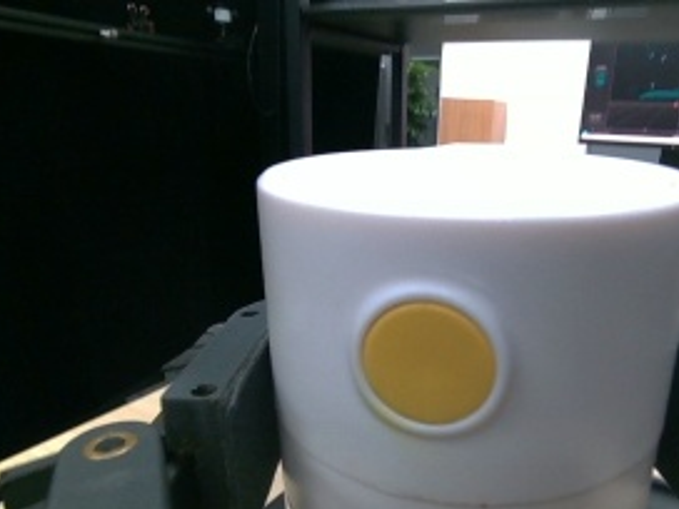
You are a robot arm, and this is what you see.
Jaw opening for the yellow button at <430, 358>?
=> 1.5 cm.
